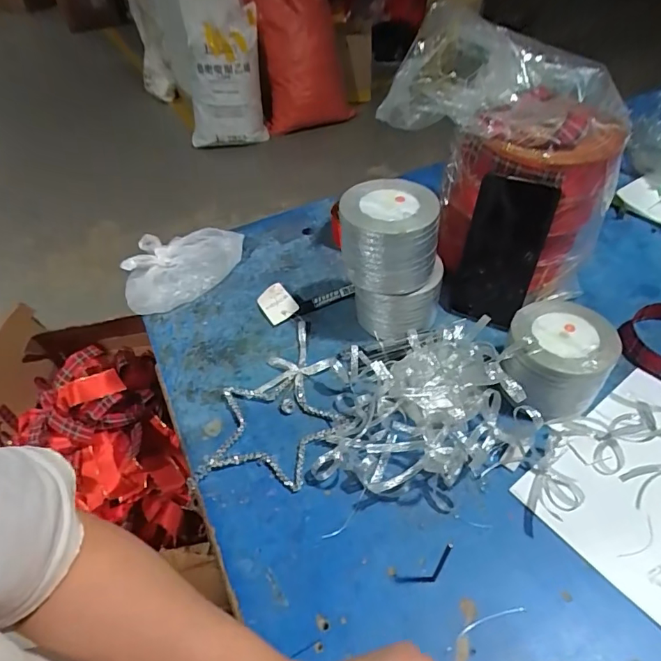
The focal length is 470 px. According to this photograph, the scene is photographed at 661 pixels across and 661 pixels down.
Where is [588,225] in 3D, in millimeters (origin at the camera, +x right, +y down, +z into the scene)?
(282, -115, 516)

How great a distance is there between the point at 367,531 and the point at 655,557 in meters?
0.225

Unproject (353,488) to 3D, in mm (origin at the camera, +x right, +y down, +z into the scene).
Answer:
(20, 142, 423)

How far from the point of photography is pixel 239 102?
2.201m

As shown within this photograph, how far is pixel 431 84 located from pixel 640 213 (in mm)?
367

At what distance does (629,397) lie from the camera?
0.455 m

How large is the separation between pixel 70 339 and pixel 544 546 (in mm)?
999

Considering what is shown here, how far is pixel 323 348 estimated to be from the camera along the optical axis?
1.771ft

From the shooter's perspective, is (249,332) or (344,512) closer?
(344,512)

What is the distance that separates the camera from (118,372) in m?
0.782

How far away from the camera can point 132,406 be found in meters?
0.781

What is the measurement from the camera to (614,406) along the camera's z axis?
1.504 ft

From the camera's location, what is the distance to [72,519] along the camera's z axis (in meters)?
0.304

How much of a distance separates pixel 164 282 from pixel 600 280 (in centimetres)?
54.9

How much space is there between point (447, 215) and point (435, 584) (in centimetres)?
40.8

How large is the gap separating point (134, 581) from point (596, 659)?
0.321 m

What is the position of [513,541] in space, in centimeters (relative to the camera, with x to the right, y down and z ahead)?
(15.0, 17.3, 38.5)

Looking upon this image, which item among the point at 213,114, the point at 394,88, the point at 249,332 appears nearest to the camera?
the point at 394,88

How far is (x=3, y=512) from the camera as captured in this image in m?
0.257

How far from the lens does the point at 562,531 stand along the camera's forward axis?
15.23 inches

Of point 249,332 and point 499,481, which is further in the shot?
point 249,332

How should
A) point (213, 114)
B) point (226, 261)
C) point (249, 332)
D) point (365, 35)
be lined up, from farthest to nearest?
point (365, 35)
point (213, 114)
point (226, 261)
point (249, 332)

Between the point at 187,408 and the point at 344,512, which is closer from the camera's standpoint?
the point at 344,512
